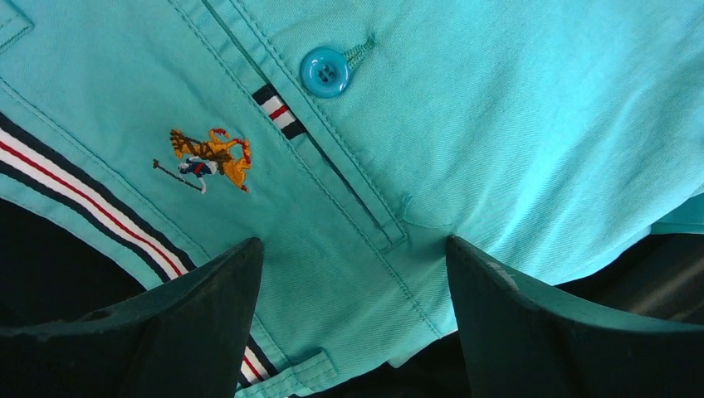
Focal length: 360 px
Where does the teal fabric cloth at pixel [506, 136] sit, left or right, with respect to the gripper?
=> right
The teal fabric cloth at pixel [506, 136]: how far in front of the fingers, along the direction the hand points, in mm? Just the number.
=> 20
